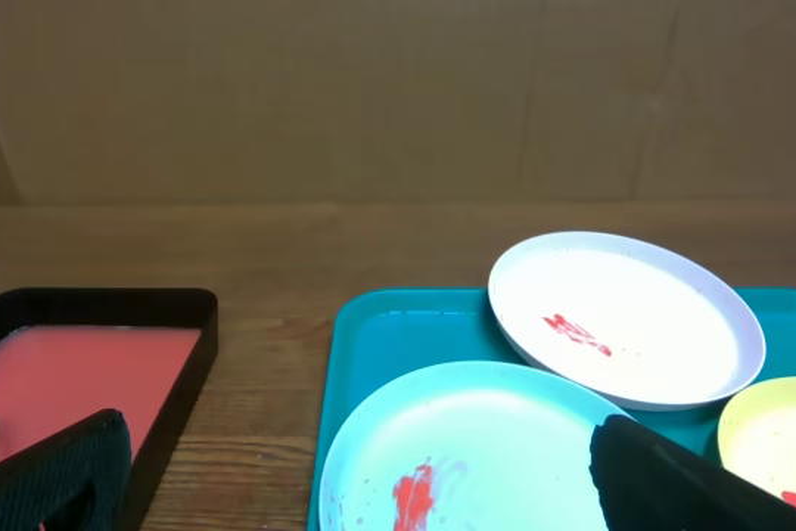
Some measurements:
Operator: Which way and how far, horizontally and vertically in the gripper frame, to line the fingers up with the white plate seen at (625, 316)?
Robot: 20.8 cm right / 12.8 cm down
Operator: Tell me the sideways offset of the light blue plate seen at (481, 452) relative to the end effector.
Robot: 7.0 cm right
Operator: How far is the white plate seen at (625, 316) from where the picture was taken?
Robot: 37.5 cm
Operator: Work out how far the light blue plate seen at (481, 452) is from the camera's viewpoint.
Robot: 28.0 cm
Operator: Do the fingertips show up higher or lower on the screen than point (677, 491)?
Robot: higher
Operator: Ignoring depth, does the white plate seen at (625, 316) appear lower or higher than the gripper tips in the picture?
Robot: higher
